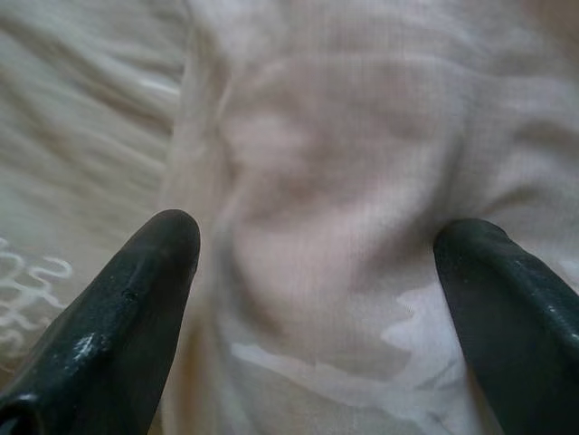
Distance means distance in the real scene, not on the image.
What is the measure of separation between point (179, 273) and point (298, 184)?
0.037 meters

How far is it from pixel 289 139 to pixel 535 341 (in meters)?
0.071

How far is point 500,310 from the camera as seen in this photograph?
0.239ft

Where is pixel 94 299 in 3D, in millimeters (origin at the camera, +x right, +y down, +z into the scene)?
(-34, 14, 61)

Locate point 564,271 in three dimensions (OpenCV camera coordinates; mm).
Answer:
(79, 16, 104)

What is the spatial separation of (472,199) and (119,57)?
6.20 inches

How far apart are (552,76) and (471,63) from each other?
0.025 metres

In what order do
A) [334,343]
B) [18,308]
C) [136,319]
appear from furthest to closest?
[18,308], [334,343], [136,319]

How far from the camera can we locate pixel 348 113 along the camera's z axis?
86 mm

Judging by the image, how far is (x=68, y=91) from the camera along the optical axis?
154mm

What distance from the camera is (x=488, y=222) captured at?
0.304ft

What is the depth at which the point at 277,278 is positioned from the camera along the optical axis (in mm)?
93

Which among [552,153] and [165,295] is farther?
[552,153]

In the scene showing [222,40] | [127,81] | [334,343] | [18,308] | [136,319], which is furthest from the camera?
[127,81]

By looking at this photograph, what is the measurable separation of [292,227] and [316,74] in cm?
4.0

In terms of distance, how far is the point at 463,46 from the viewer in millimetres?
87

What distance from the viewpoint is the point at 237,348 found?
0.100 metres

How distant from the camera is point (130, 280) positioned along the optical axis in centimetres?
6.5

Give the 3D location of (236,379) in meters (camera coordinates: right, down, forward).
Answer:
(-0.016, 0.045, 0.101)

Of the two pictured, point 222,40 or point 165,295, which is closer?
point 165,295

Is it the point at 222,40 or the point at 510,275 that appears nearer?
the point at 510,275

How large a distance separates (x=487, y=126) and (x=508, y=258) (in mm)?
37

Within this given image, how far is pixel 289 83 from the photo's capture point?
0.097m
